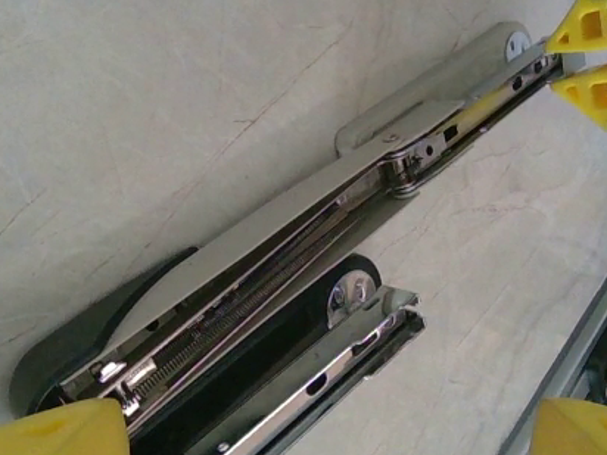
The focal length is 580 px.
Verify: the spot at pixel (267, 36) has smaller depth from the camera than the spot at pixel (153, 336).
no
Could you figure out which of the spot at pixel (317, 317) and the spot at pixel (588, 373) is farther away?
the spot at pixel (588, 373)
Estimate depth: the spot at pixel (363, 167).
197 millimeters
